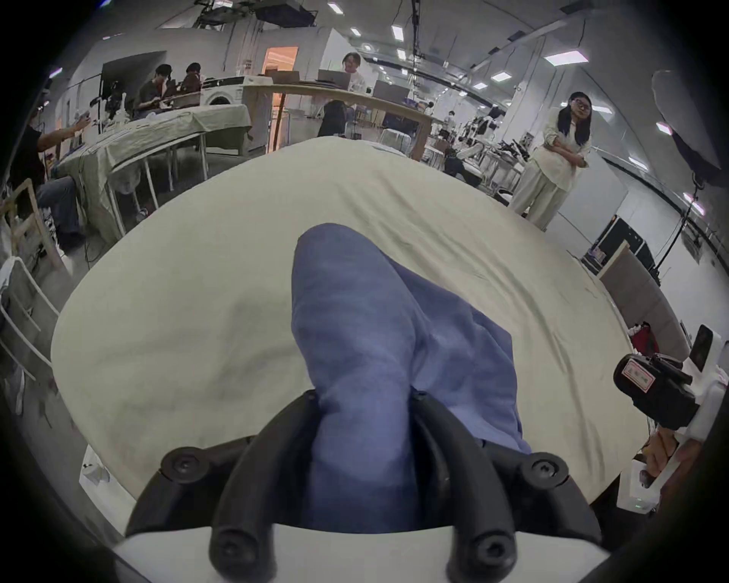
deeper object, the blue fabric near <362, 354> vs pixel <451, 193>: pixel <451, 193>
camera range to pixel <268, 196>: 12.6 inches
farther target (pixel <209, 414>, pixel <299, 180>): pixel <299, 180>
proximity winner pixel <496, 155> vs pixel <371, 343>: pixel <371, 343>
